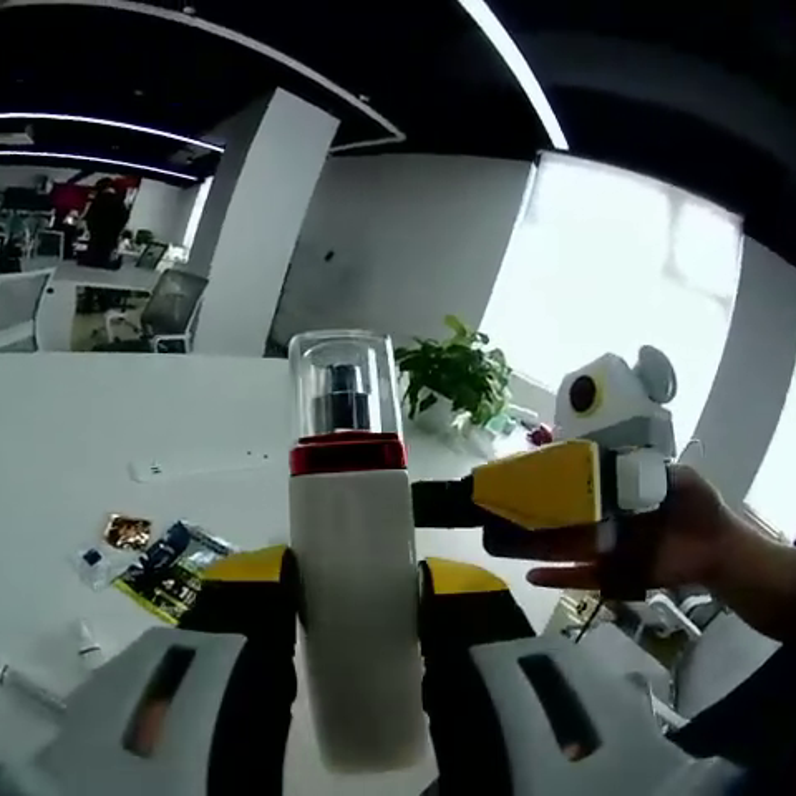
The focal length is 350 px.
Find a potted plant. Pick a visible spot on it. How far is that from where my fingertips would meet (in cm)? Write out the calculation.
Where the fingertips would meet: at (354, 532), depth ≈ 12.4 cm
Potted plant: at (456, 372), depth ≈ 99.5 cm
Forward = object depth − fingertip depth = 99.5 − 12.4 = 87.1 cm
Right of the fingertips ≈ 28.0 cm
Down from the fingertips ≈ -12.5 cm
Straight-line distance = √(forward² + right² + down²) = √(87.1² + 28.0² + (-12.5)²) = 92.3 cm
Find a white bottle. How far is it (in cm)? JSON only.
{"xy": [349, 485], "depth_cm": 9.5}
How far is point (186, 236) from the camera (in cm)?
507.9
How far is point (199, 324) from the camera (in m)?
2.634
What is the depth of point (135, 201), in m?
4.110
